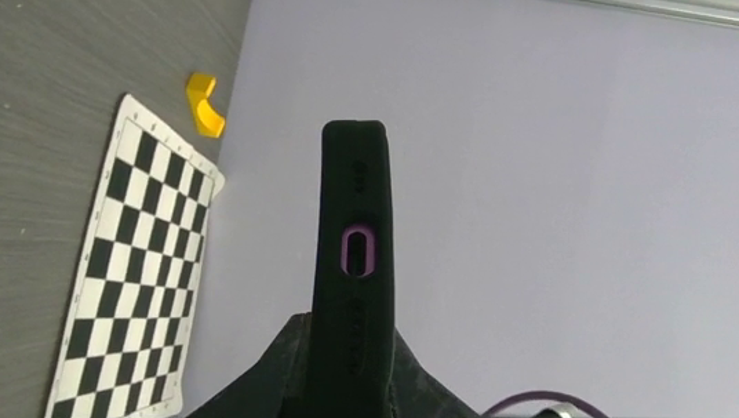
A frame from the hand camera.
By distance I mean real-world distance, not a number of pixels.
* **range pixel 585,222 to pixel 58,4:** 0.658 metres
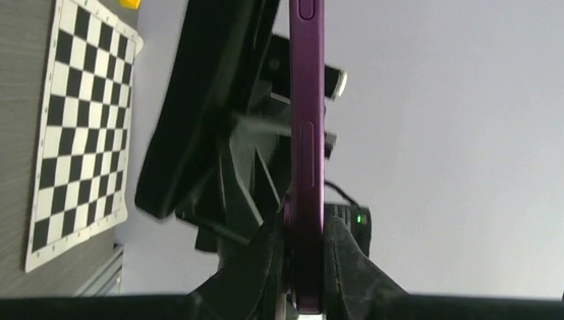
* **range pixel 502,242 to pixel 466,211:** 0.105 metres
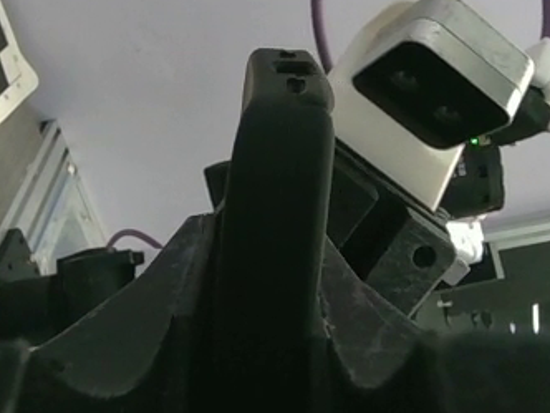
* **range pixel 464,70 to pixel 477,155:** 0.104 metres
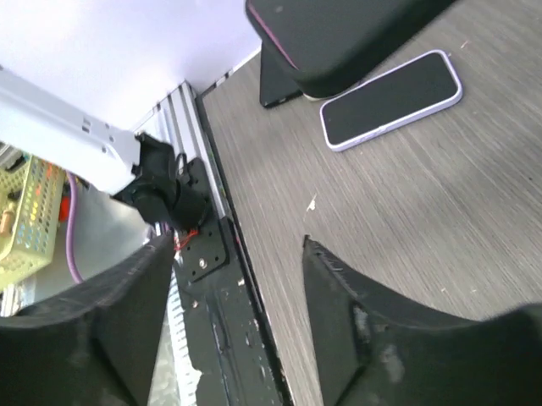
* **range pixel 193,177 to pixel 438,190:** 0.348 metres
